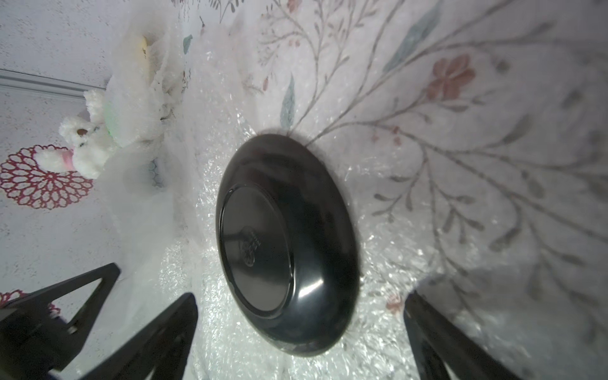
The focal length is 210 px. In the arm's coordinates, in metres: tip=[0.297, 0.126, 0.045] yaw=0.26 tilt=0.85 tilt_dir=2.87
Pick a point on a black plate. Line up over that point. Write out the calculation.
Black plate: pixel (283, 227)
Spot straight below the gripper: (336, 286)
Error right in the picture ≈ -0.032 m
Error up in the picture ≈ 0.025 m
Picture right, in the arm's axes = (cos(yaw), sin(yaw)) = (cos(0.26), sin(0.26)) = (0.966, 0.257)
Picture up, in the arm's axes = (-sin(yaw), cos(yaw)) = (-0.257, 0.966)
Move = error right × picture right + error up × picture up = -0.032 × (0.966, 0.257) + 0.025 × (-0.257, 0.966) = (-0.037, 0.016) m
New position = tip + move = (0.297, 0.126) + (-0.037, 0.016) = (0.260, 0.142) m
Distance to move = √((-0.037)² + 0.016²) = 0.040 m
Lined up before the move (within 0.02 m)? 0.040 ≥ 0.02, so no
